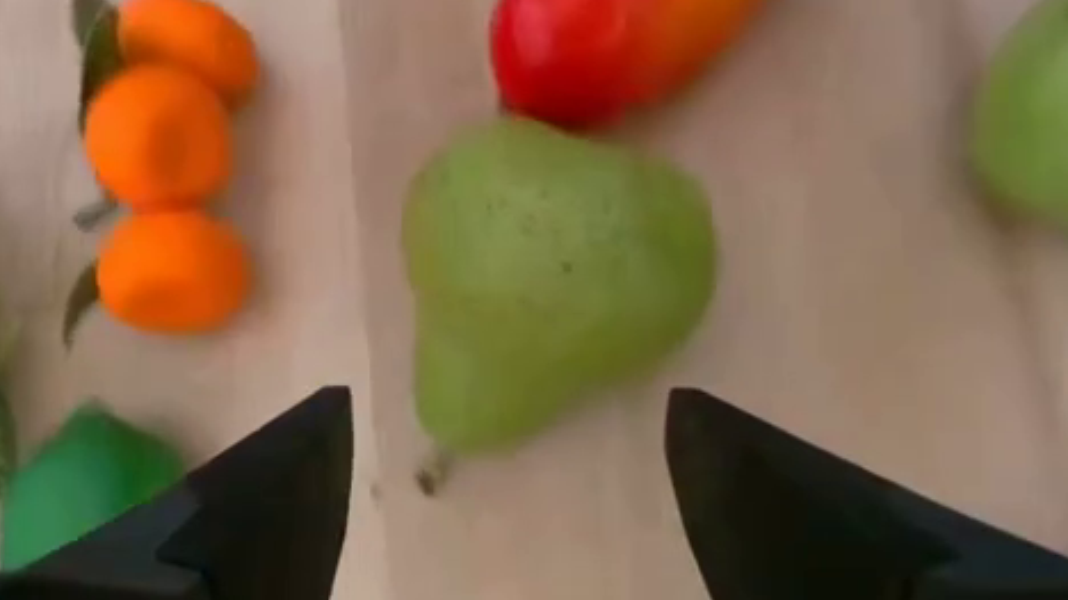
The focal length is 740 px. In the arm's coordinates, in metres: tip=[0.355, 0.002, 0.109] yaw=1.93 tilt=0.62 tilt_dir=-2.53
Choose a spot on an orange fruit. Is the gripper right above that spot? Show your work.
Orange fruit: at (172, 256)
Going straight down, the gripper lands at: (554, 460)
Error right in the picture ≈ -0.105 m
Error up in the picture ≈ 0.058 m
Picture right, in the arm's axes = (cos(yaw), sin(yaw)) = (cos(1.93), sin(1.93)) = (-0.352, 0.936)
Picture up, in the arm's axes = (-sin(yaw), cos(yaw)) = (-0.936, -0.352)
Move = error right · picture right + error up · picture up = -0.105 · (-0.352, 0.936) + 0.058 · (-0.936, -0.352) = (-0.017, -0.119) m
Goal = tip + move = (0.355, 0.002) + (-0.017, -0.119) = (0.338, -0.117) m
Distance to move = √((-0.017)² + (-0.119)²) = 0.120 m
Lined up (within 0.02 m)? 0.120 ≥ 0.02, so no
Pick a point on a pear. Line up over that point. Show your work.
Pear: at (557, 226)
Going straight down, the gripper lands at: (554, 460)
Error right in the picture ≈ 0.007 m
Error up in the picture ≈ 0.047 m
Picture right, in the arm's axes = (cos(yaw), sin(yaw)) = (cos(1.93), sin(1.93)) = (-0.352, 0.936)
Picture up, in the arm's axes = (-sin(yaw), cos(yaw)) = (-0.936, -0.352)
Move = error right · picture right + error up · picture up = 0.007 · (-0.352, 0.936) + 0.047 · (-0.936, -0.352) = (-0.046, -0.010) m
Goal = tip + move = (0.355, 0.002) + (-0.046, -0.010) = (0.309, -0.008) m
Distance to move = √((-0.046)² + (-0.010)²) = 0.047 m
Already lined up (within 0.02 m)? 0.047 ≥ 0.02, so no
